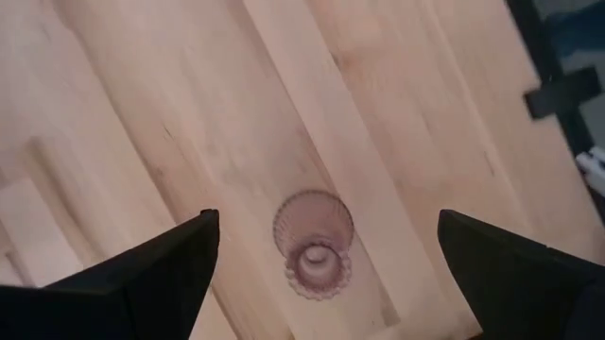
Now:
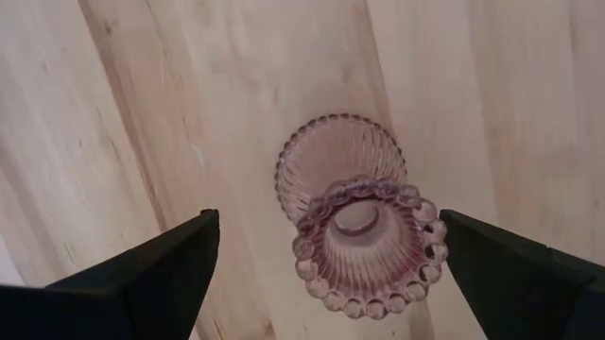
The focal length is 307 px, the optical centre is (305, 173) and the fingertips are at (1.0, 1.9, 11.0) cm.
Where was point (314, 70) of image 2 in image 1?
[283, 169]
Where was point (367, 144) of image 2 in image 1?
[323, 207]
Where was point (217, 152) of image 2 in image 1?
[236, 230]
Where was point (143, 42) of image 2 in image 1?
[181, 175]
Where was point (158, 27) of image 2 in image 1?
[188, 163]
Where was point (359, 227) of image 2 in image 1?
[319, 258]
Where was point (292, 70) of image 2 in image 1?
[270, 172]
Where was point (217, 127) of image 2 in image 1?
[233, 215]
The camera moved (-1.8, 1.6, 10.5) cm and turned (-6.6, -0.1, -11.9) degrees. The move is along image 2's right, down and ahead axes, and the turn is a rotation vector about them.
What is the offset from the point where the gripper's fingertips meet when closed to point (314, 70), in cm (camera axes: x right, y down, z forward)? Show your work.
Same point in image 1: (283, 169)
Lens distortion: small
Without the rotation = (283, 169) rotated by (6.6, 0.1, 11.9) degrees = (288, 129)
Parallax in y = 129 - 70 = 59 px
Pixels from centre = 129 - 173 = -44 px
Depth = (focal length · move down - pixels from centre · move ahead) / parallax = (307 · 1.6 - (-44) · 10.5) / 59 = (491.2 - (-462)) / 59 = 953.2 / 59 = 16.2 cm
Right of the camera = (x - centre x) · depth / focal length = (314 - 305) · 16.2 / 307 = 0.5 cm
Down from the camera = (y - centre y) · depth / focal length = (70 - 173) · 16.2 / 307 = -5.4 cm
Offset = (right, down, depth) - fingertips = (0.5, -5.4, 16.2) - (1.0, 1.9, 11.0) = (-0.5, -7.3, 5.2) cm
Is that point where the fingertips would close? no
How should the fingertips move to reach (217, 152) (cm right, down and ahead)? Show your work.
Same point in image 1: (236, 230)
Lens distortion: small
Without the rotation = (236, 230) rotated by (6.6, 0.1, 11.9) degrees = (231, 179)
Parallax in y = 179 - 152 = 27 px
Pixels from centre = 179 - 173 = 6 px
Depth = (focal length · move down - pixels from centre · move ahead) / parallax = (307 · 1.6 - 6 · 10.5) / 27 = (491.2 - 63) / 27 = 428.2 / 27 = 15.9 cm
Right of the camera = (x - centre x) · depth / focal length = (217 - 305) · 15.9 / 307 = -4.6 cm
Down from the camera = (y - centre y) · depth / focal length = (152 - 173) · 15.9 / 307 = -1.1 cm
Offset = (right, down, depth) - fingertips = (-4.6, -1.1, 15.9) - (1.0, 1.9, 11.0) = (-5.6, -3.0, 4.9) cm
Is that point where the fingertips would close? no
